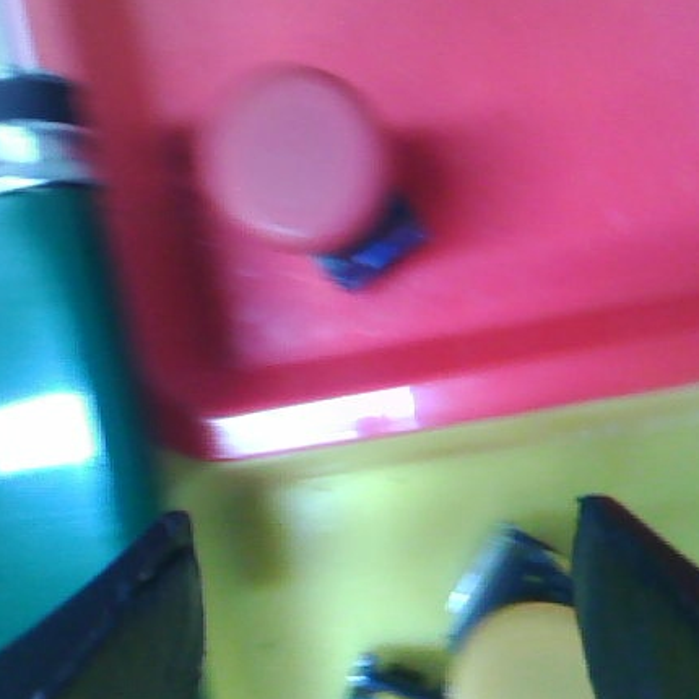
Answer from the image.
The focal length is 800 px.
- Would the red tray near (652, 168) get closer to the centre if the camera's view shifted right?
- Yes.
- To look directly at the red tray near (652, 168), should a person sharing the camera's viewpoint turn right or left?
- Right.
